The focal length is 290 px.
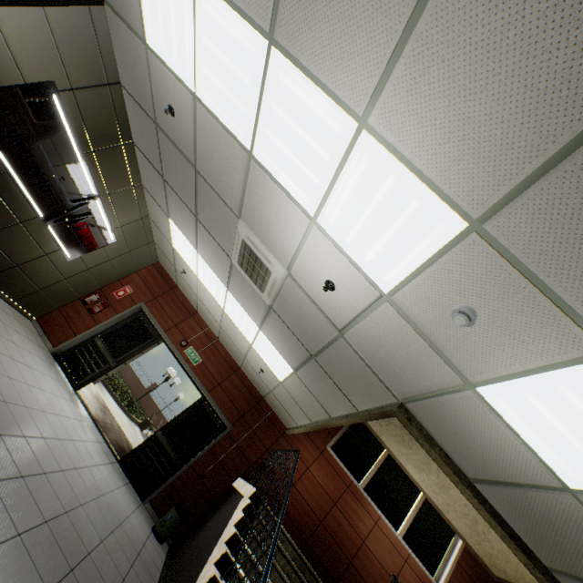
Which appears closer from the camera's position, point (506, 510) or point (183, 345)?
point (506, 510)

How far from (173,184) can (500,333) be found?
4.98m

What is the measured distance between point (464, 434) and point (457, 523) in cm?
658

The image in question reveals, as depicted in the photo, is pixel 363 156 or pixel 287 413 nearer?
pixel 363 156

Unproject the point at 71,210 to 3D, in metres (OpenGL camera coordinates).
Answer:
(-4.09, 1.50, -5.43)

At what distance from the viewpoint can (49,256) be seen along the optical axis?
6.02 meters

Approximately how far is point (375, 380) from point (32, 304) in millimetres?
7733

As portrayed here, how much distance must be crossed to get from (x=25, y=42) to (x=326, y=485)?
9495mm

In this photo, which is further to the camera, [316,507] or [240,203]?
[316,507]

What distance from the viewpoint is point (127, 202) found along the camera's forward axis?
6.29m

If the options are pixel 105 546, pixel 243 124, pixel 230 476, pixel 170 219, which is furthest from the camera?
pixel 230 476

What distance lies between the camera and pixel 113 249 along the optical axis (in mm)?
7074

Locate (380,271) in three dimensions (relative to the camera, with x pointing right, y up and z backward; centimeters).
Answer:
(77, 17, -254)

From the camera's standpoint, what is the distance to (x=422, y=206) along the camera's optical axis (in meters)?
1.97

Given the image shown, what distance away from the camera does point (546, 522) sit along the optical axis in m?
2.59

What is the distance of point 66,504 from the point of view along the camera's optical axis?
11.0 ft

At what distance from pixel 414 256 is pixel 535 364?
1064 mm

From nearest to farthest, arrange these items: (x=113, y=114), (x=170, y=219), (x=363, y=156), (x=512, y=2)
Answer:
(x=512, y=2)
(x=363, y=156)
(x=113, y=114)
(x=170, y=219)

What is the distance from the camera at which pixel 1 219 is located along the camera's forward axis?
485 cm

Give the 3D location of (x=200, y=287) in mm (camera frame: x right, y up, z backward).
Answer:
(-2122, 96, -6824)

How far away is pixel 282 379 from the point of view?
5.84 m

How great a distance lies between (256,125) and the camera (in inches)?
109

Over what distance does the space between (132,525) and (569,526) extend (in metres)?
5.79
